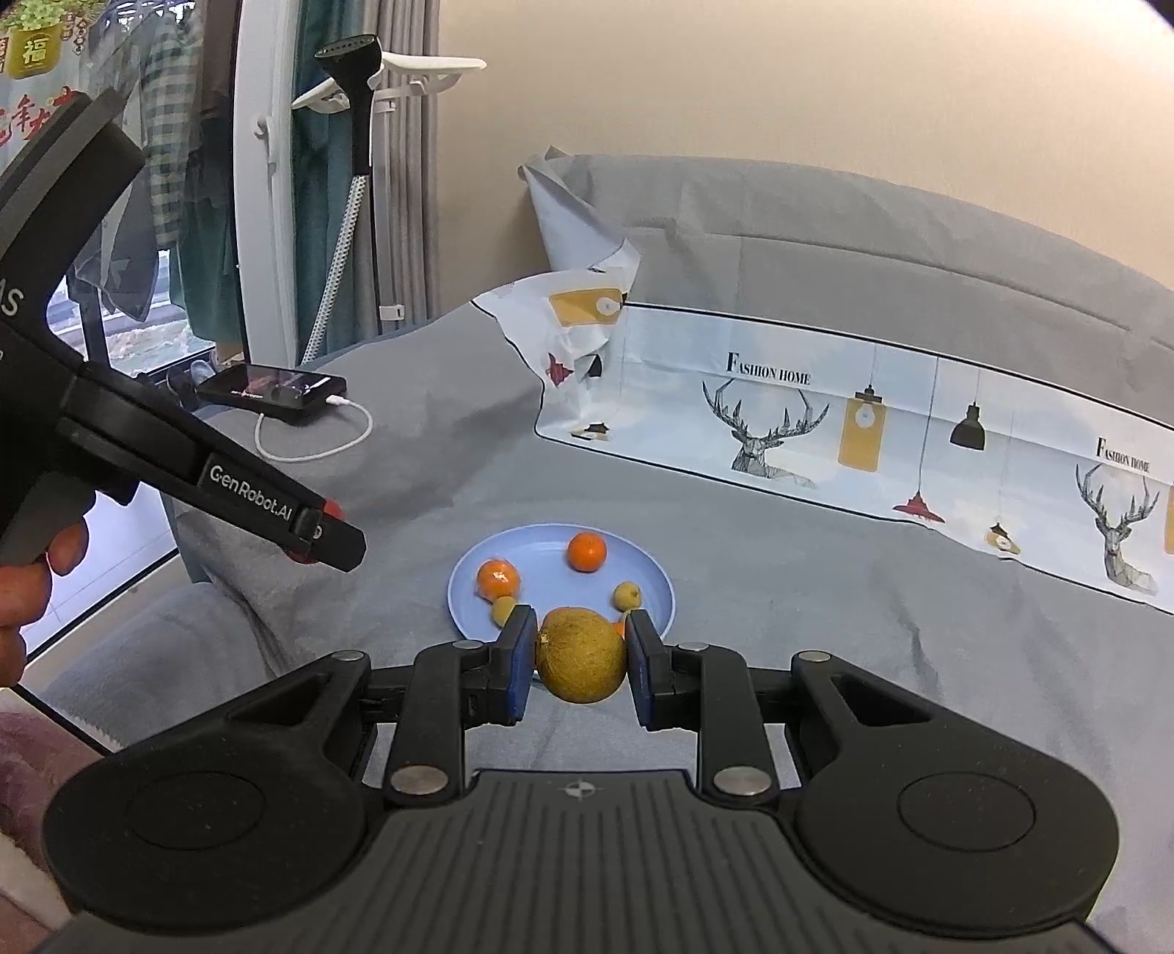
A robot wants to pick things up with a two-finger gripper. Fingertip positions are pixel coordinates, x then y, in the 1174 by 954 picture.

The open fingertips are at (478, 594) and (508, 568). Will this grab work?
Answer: Yes

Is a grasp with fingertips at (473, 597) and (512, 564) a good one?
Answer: Yes

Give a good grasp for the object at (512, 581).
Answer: [[458, 564], [539, 597]]

